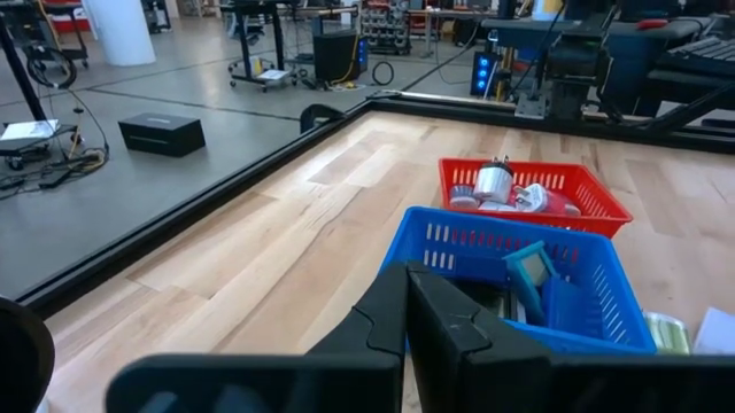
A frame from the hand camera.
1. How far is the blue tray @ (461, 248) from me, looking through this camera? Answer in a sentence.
The camera is separated from the blue tray @ (461, 248) by 12 inches.
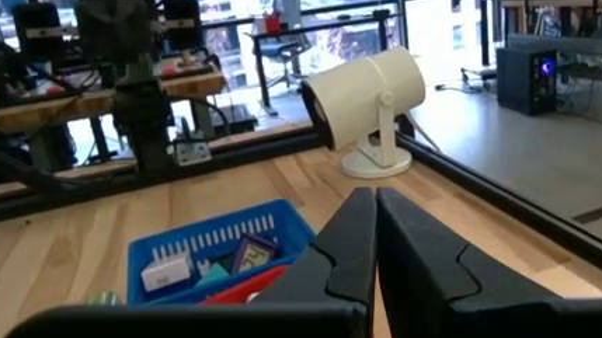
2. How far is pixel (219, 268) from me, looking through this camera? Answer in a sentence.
The camera is separated from pixel (219, 268) by 17 inches.
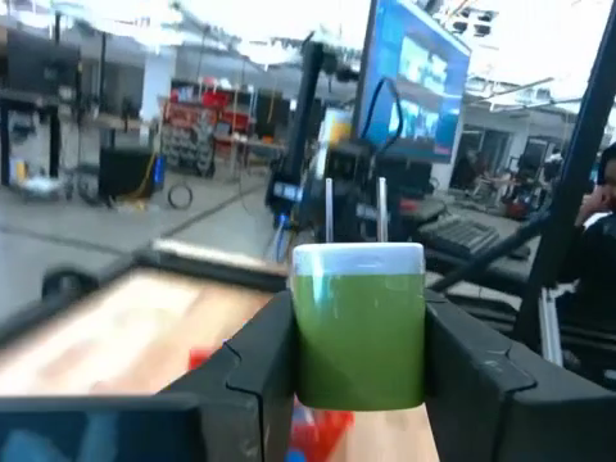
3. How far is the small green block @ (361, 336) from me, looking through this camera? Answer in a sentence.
The camera is separated from the small green block @ (361, 336) by 3 inches.
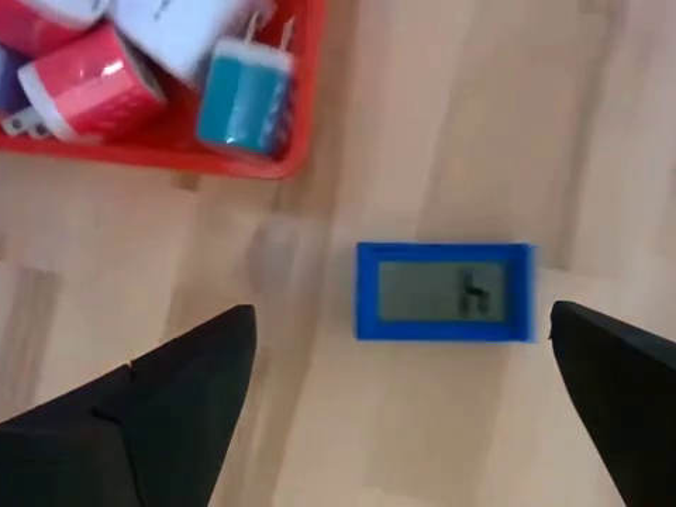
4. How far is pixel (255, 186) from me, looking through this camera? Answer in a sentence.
The camera is separated from pixel (255, 186) by 7 inches.
